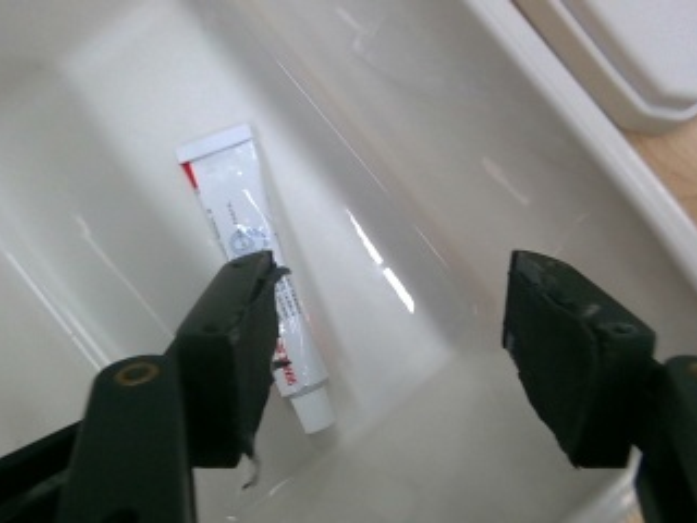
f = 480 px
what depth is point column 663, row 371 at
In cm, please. Maybe 6.7 centimetres.
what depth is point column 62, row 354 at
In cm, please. Maybe 20.8 centimetres.
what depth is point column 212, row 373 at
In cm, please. Maybe 7.2 centimetres.
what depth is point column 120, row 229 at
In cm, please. Maybe 21.2 centimetres.
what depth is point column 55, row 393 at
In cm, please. Maybe 20.7 centimetres.
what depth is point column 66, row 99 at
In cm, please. Maybe 21.5 centimetres.
